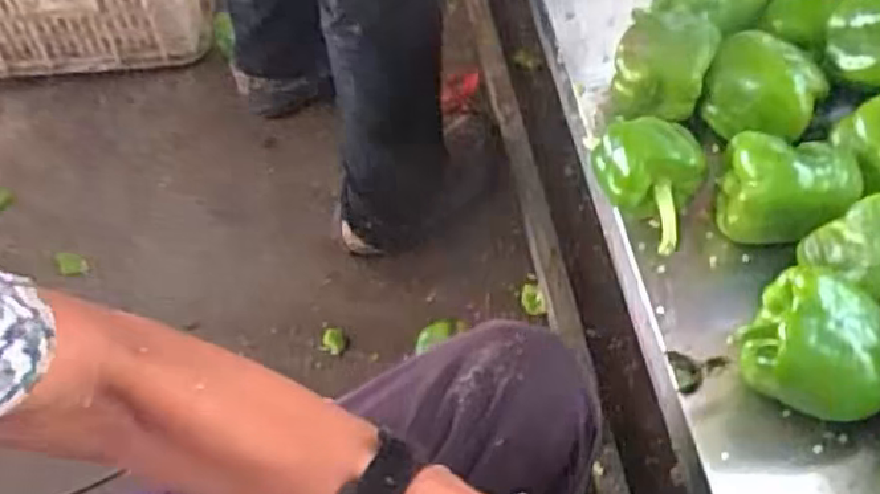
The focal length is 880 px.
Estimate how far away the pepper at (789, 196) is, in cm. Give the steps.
Opposite edges: (716, 189), (864, 188)
Real size ≈ 9.6 cm
Apparent size = √((864 − 716)² + (189 − 188)²) = 148 px
Depth = focal length × real size / apparent size = 880 × 9.6 / 148 = 57.1 cm
